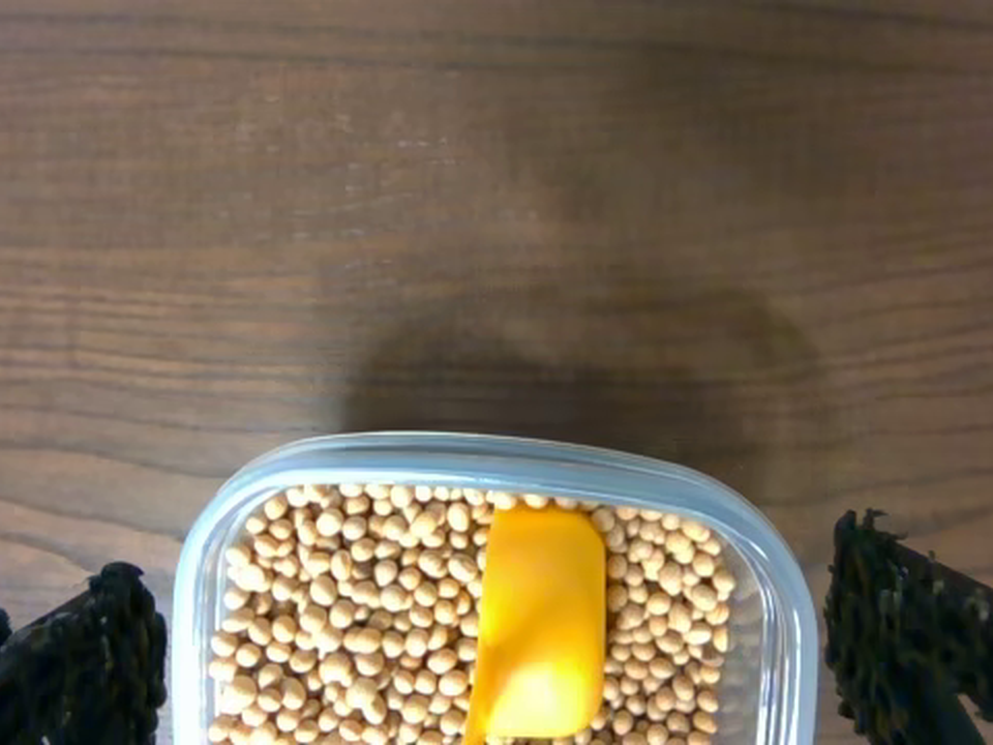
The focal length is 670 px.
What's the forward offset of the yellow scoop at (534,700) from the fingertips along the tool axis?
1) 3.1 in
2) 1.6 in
2) 1.6 in
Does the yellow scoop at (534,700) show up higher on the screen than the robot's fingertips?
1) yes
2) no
2) no
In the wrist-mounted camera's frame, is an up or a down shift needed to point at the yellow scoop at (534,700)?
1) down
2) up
1) down
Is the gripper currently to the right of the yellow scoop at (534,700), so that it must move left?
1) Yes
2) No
2) No
